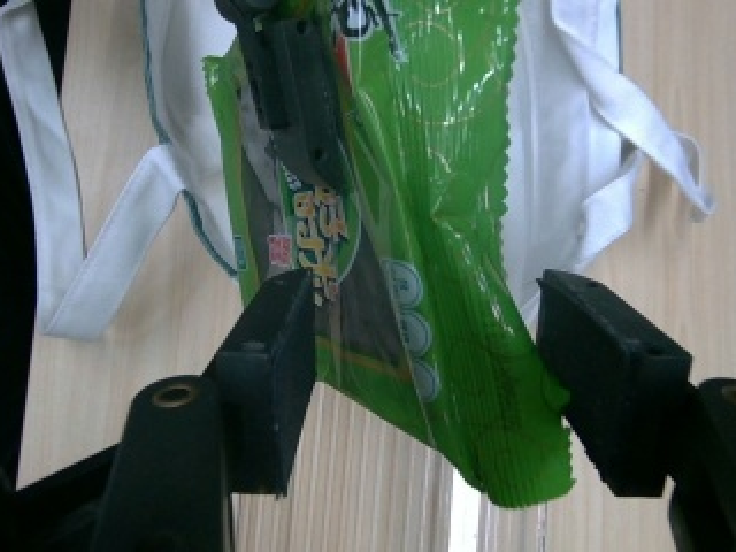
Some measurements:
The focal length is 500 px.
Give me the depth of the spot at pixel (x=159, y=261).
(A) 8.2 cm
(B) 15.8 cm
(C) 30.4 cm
C
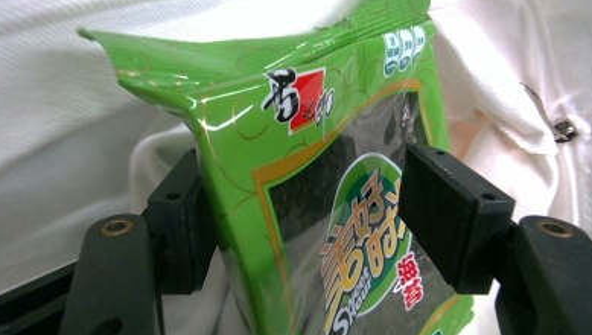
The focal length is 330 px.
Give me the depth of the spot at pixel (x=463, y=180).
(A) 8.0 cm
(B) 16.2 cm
A
